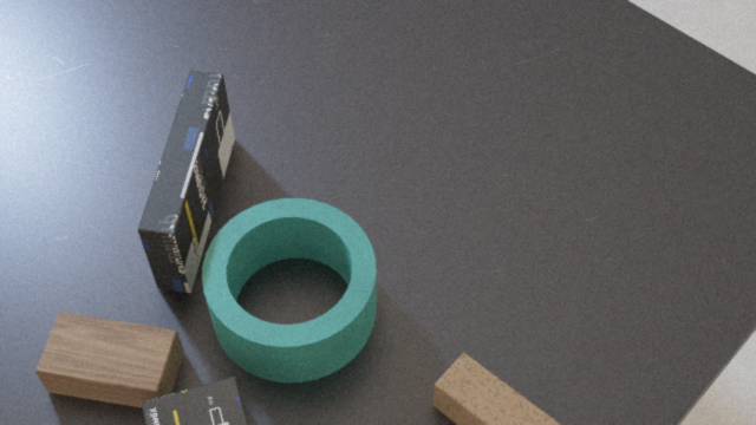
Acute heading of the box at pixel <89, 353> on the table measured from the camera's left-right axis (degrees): 10
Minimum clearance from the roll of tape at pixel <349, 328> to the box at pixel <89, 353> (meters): 0.022
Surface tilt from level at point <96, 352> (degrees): 0
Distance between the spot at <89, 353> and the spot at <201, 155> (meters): 0.140
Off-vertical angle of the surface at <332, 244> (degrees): 0
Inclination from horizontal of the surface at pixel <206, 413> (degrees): 0
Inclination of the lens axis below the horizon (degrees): 56
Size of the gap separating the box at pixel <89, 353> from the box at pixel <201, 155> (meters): 0.041
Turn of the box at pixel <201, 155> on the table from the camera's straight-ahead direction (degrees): 8
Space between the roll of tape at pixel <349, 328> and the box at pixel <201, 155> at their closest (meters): 0.016
